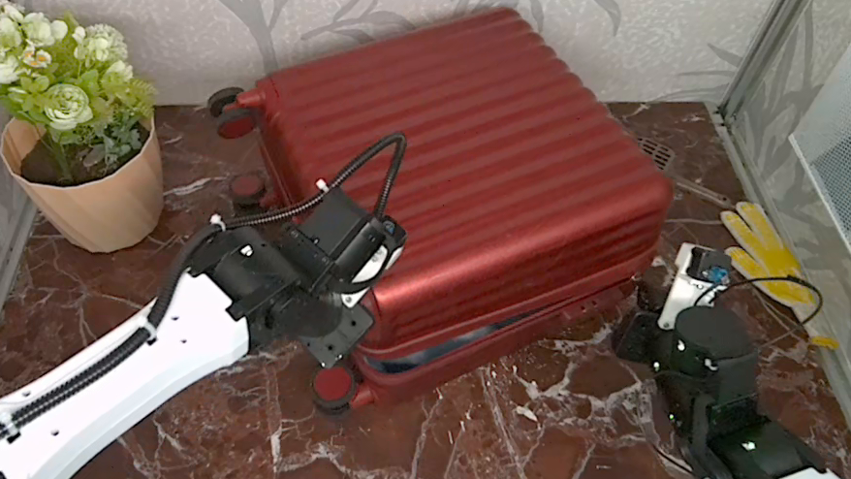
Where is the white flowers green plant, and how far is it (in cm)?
(92, 108), 87.0 cm
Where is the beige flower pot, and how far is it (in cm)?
(98, 190), 91.2 cm
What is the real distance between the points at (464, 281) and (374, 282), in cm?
10.7
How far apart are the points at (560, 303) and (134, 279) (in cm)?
59.2
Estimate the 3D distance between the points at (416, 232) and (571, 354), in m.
0.322
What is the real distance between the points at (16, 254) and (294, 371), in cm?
47.9
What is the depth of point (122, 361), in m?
0.465
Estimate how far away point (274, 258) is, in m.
0.535
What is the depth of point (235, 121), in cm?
94.3
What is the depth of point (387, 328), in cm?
76.5
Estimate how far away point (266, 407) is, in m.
0.903
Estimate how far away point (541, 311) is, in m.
0.845
